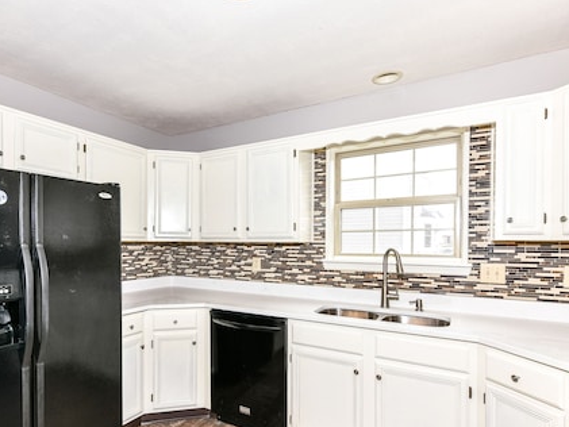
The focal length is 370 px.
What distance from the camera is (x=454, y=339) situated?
199cm

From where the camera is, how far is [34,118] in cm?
217

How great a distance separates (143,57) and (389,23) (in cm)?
137

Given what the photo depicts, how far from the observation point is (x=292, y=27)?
6.62 ft

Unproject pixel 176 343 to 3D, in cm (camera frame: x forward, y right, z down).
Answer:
(262, -81, 98)

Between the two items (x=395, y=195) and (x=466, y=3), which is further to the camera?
(x=395, y=195)

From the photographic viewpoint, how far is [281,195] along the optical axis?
114 inches

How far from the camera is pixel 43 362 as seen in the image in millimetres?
1636

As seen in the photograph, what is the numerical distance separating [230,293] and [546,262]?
217cm

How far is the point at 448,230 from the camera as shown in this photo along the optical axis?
268 centimetres

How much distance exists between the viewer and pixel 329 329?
2285 millimetres

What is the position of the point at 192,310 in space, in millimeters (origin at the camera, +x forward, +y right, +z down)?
(2678, -702, 732)

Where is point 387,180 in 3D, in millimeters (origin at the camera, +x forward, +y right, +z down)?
(2913, 733, -232)

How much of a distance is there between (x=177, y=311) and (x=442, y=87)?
241 cm

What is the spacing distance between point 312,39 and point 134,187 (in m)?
1.70

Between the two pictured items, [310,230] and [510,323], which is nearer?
[510,323]

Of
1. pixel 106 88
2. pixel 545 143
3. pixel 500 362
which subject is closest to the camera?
pixel 500 362

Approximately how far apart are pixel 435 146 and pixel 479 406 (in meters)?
1.64

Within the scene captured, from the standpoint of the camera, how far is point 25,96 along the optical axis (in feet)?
7.97

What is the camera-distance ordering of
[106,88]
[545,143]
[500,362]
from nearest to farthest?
[500,362] → [545,143] → [106,88]

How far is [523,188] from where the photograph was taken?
7.25 ft

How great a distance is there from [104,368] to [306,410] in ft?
4.19

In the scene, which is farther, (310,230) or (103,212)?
(310,230)
